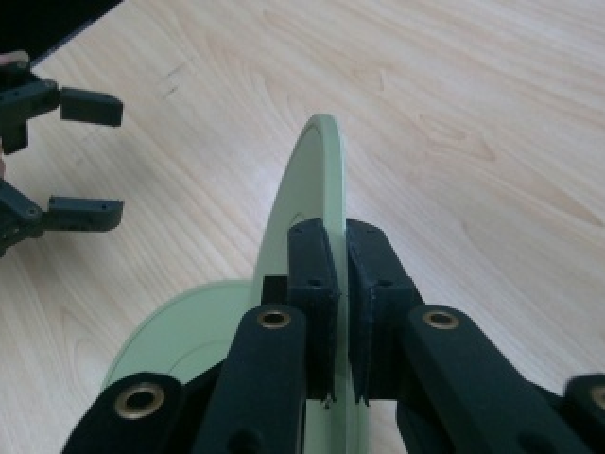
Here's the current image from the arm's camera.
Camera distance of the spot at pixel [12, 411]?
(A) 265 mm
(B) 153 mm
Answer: (A) 265 mm
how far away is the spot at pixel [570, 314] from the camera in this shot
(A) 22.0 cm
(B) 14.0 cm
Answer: (A) 22.0 cm
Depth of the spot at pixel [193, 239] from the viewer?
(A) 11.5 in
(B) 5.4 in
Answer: (A) 11.5 in
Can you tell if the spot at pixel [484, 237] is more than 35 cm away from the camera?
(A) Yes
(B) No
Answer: (B) No
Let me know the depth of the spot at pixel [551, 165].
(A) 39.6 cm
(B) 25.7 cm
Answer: (B) 25.7 cm
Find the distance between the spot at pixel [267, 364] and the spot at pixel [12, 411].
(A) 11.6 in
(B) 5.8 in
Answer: (A) 11.6 in
